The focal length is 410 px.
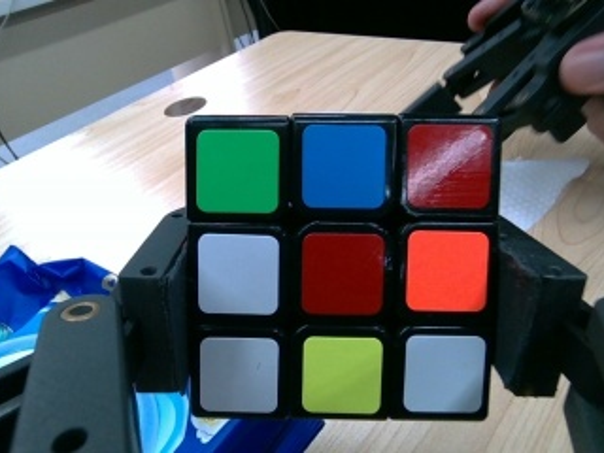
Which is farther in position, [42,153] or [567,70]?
[42,153]

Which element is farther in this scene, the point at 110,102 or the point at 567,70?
the point at 110,102

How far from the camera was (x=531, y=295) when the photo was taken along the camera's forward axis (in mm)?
71

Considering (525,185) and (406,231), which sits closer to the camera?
(406,231)

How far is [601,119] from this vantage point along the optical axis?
21.7 centimetres

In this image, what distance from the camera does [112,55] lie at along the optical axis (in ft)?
4.867

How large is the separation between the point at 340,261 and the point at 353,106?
13.12 inches

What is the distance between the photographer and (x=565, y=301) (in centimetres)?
7.0

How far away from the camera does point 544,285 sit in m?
0.069

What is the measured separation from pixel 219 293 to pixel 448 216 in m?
0.047

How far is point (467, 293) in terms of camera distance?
8.0 cm

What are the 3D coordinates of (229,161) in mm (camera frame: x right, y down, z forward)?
(-14, -13, 80)

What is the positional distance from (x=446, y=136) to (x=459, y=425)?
129 millimetres

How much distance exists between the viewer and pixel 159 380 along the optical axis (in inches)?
2.90

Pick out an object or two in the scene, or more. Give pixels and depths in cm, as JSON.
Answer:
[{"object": "cube", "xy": [342, 274], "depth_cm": 8.0}]

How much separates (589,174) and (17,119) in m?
1.584

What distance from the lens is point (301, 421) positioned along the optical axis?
0.133m

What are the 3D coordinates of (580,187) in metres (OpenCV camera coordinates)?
(0.170, -0.024, 0.255)
